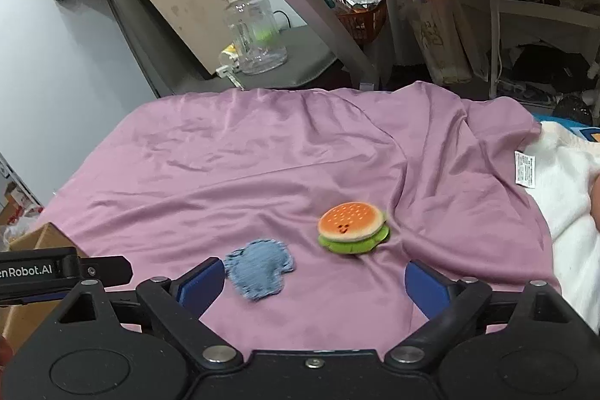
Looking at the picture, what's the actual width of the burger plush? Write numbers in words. Six centimetres
